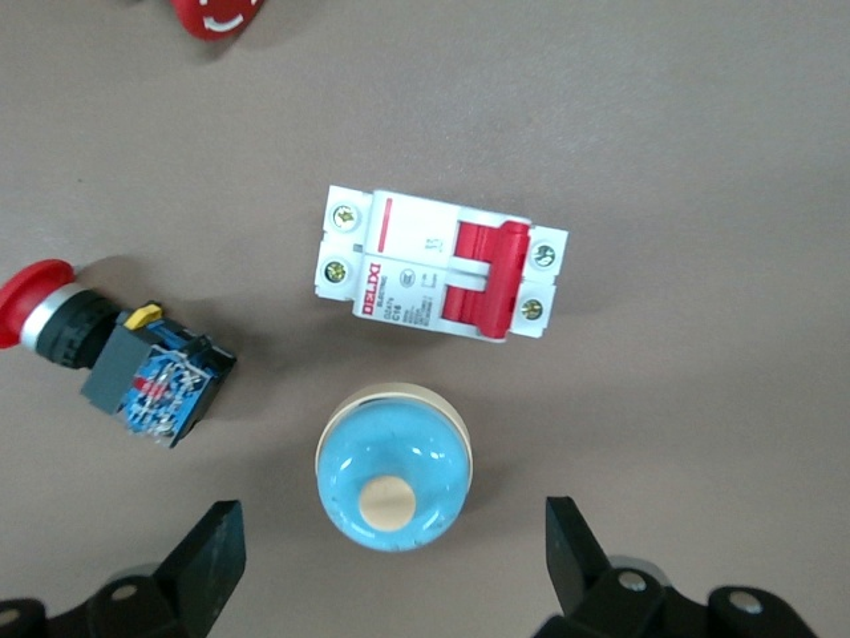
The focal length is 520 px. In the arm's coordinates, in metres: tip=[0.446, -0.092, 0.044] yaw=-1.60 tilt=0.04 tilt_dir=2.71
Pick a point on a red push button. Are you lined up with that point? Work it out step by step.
Red push button: at (109, 352)
Going straight down, the gripper lands at: (397, 486)
Error right in the image ≈ -0.102 m
Error up in the image ≈ 0.046 m
Image right, in the arm's axes = (cos(yaw), sin(yaw)) = (cos(-1.60), sin(-1.60)) = (-0.029, -1.000)
Image up, in the arm's axes = (-sin(yaw), cos(yaw)) = (1.000, -0.029)
Move = error right * image right + error up * image up = -0.102 * (-0.029, -1.000) + 0.046 * (1.000, -0.029) = (0.049, 0.101) m
New position = tip + move = (0.446, -0.092) + (0.049, 0.101) = (0.495, 0.009) m
Distance to move = sqrt(0.049^2 + 0.101^2) = 0.112 m
Lined up (within 0.02 m)? 0.112 >= 0.02, so no
